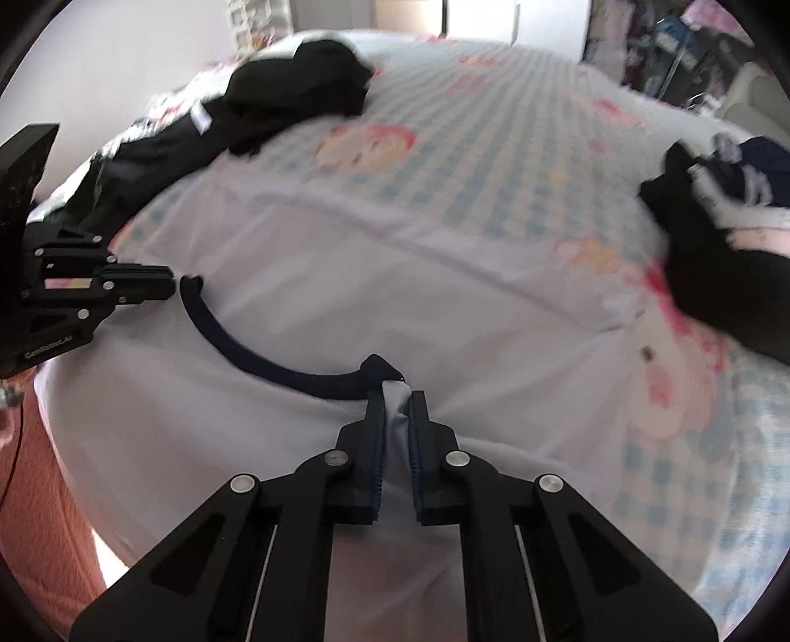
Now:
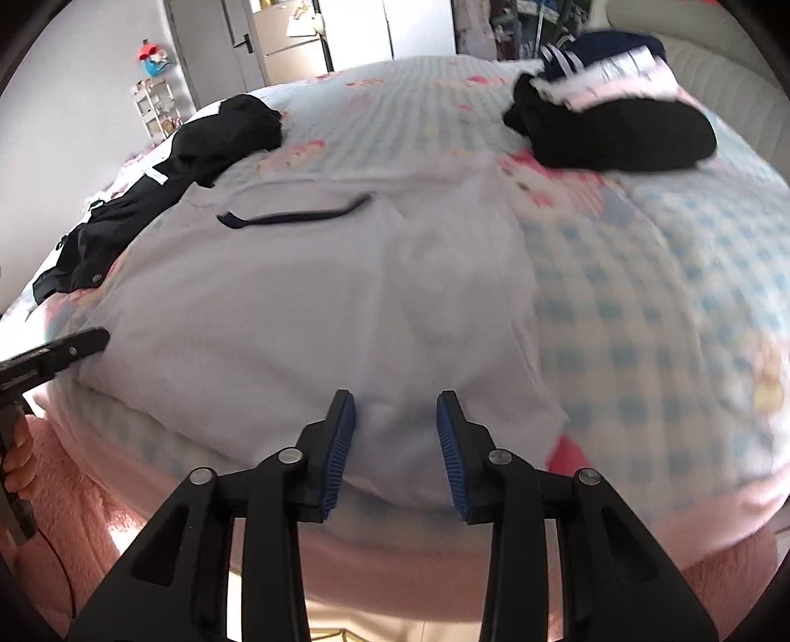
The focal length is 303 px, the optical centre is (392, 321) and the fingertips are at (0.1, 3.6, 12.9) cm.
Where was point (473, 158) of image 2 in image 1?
[609, 282]
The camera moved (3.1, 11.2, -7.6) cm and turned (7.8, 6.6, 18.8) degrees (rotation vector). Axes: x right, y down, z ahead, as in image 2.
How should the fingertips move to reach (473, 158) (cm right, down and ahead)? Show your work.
In image 1: (609, 282)
Lens distortion: too large to triangulate
Depth by eye ≈ 24.5 cm
Right of the camera ≈ 7.5 cm
Down from the camera ≈ -15.1 cm
Offset = (right, down, depth) - fingertips = (7.5, -15.1, 24.5) - (0.1, 3.6, 12.9) = (7.4, -18.7, 11.6) cm
If I closed now, would that point be between the fingertips? no
